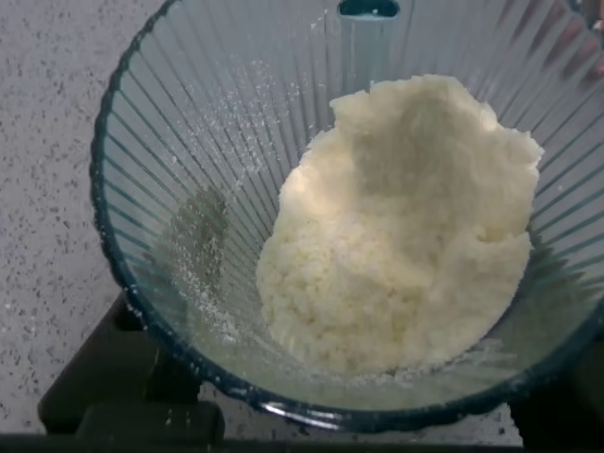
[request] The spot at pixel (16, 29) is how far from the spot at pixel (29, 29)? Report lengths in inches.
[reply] About 0.4 in.
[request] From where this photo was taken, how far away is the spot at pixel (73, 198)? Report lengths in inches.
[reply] About 8.8 in.
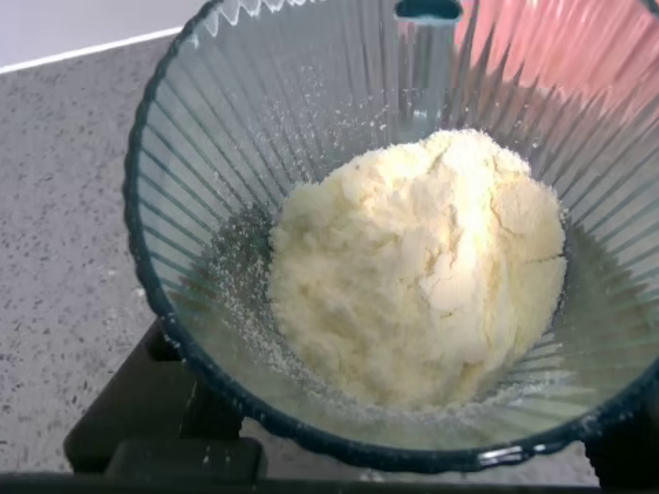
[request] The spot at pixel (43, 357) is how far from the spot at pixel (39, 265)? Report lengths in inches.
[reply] About 2.1 in.
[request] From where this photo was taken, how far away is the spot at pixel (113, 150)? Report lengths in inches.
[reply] About 10.9 in.
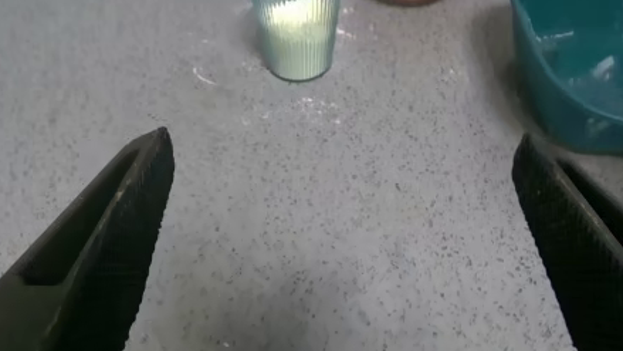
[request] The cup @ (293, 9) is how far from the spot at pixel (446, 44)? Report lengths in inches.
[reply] About 7.7 in.
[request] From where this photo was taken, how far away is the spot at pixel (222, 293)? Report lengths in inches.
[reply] About 13.7 in.
